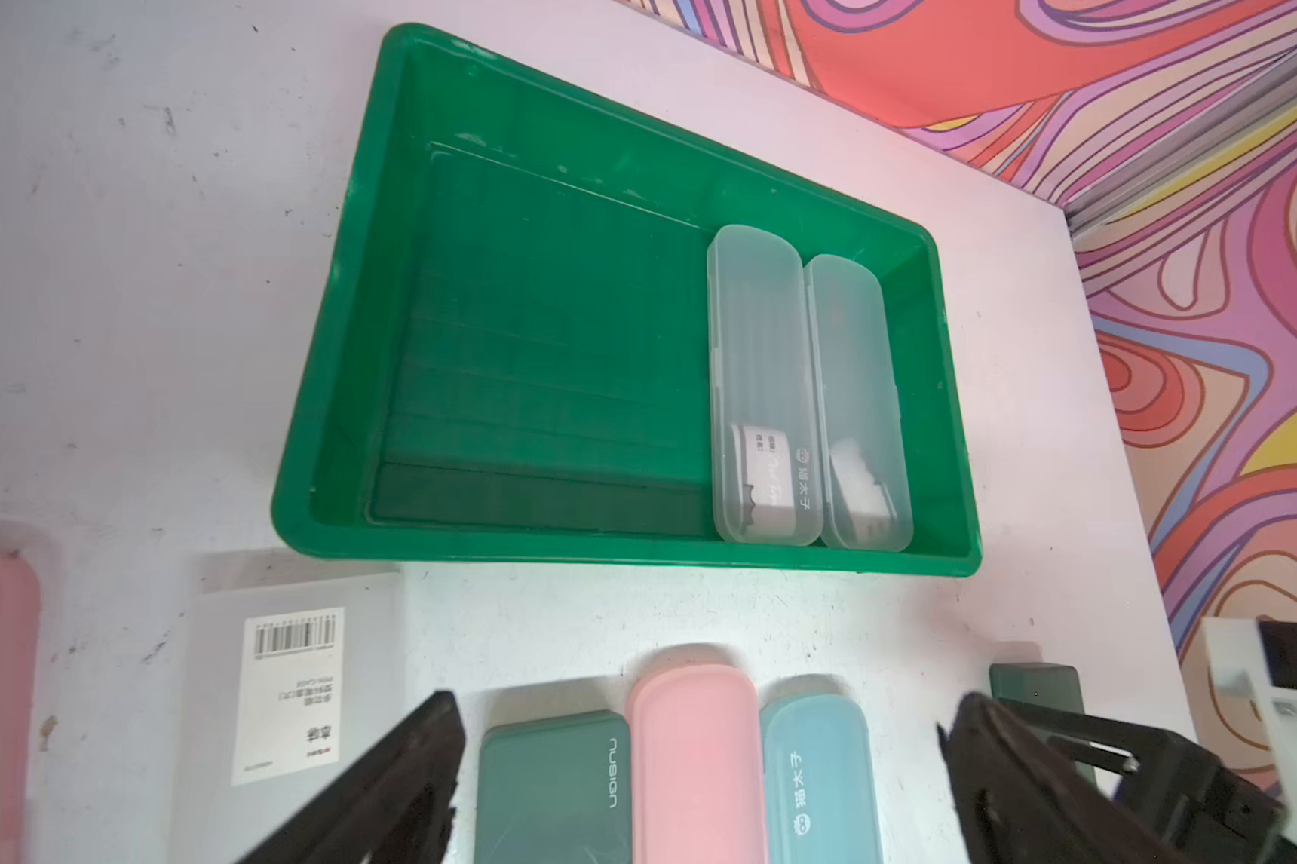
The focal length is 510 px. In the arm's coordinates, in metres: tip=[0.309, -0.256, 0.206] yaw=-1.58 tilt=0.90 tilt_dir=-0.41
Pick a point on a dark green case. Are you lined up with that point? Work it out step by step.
Dark green case: pixel (553, 806)
Spot straight below the gripper: (538, 661)
Gap right in the image ≈ 0.009 m
Gap up in the image ≈ -0.056 m
Image right, in the arm's axes = (cos(yaw), sin(yaw)) = (cos(-1.58), sin(-1.58)) = (-0.009, -1.000)
Image up, in the arm's axes = (-sin(yaw), cos(yaw)) = (1.000, -0.009)
Move = gap right × image right + gap up × image up = 0.009 × (-0.009, -1.000) + (-0.056) × (1.000, -0.009) = (-0.056, -0.008) m
Target = tip + move = (0.309, -0.256) + (-0.056, -0.008) = (0.253, -0.264) m
Distance to move = √((-0.056)² + (-0.008)²) = 0.057 m
Lined up (within 0.02 m)? 0.057 ≥ 0.02, so no
